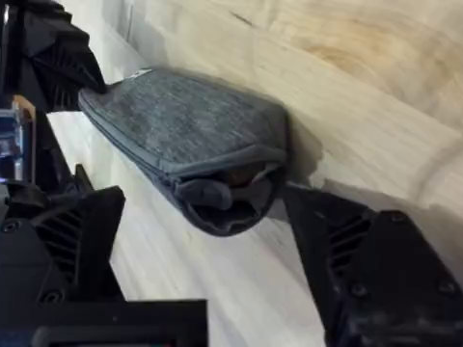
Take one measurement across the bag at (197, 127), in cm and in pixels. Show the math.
Physical span ~ 8.8 cm
Opposite edges: (148, 177), (237, 89)
Span in pixels = sqrt((237 - 148)**2 + (177 - 89)**2) = 125 px
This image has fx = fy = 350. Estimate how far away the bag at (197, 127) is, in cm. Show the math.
Depth = focal length * physical span / span in pixels = 350 * 8.8 / 125 = 24.6 cm
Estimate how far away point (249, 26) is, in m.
0.261
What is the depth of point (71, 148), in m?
0.751
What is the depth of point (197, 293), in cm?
36.1
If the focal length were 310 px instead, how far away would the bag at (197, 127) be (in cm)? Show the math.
Depth = focal length * physical span / span in pixels = 310 * 8.8 / 125 = 21.8 cm
